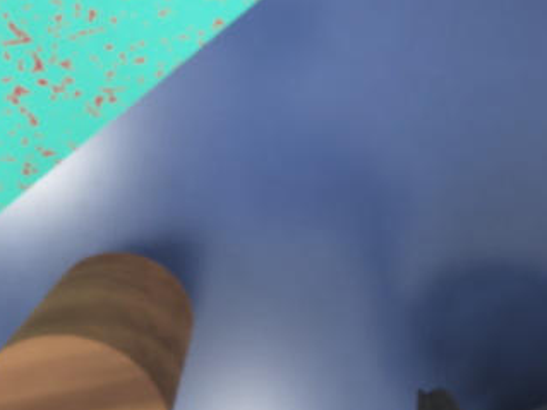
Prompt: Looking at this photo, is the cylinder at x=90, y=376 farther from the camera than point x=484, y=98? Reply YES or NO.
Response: NO

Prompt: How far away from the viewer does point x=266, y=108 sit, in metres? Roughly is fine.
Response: I'd estimate 0.10 metres.

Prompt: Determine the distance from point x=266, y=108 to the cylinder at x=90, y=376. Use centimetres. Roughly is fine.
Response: It's about 6 centimetres.

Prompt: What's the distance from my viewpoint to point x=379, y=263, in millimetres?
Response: About 115 millimetres.

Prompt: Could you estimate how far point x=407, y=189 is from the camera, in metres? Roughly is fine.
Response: 0.11 metres or so.

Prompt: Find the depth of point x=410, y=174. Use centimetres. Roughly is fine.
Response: Close to 11 centimetres.

